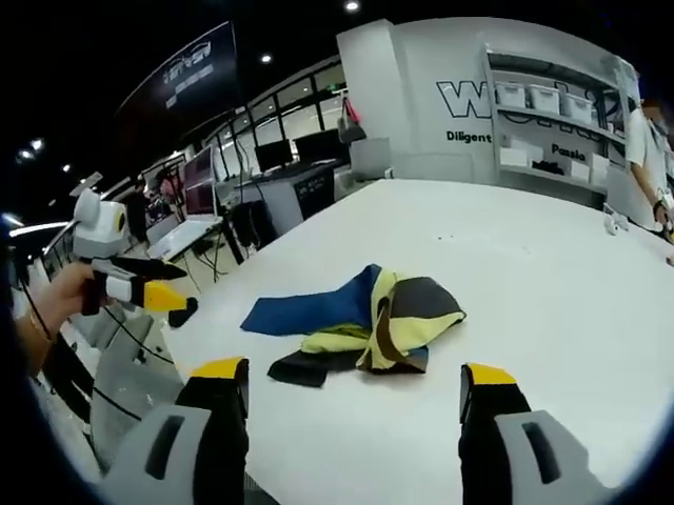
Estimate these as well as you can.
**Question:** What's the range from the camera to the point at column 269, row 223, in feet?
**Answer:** 8.3

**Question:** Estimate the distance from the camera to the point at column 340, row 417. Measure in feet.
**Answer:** 0.7

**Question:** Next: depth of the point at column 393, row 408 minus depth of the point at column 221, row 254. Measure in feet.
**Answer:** -8.8

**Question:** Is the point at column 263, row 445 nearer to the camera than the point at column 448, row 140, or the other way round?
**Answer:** point at column 263, row 445

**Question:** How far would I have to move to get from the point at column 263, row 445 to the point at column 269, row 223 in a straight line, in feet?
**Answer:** 8.4

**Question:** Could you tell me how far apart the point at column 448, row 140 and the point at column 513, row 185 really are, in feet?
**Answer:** 3.0

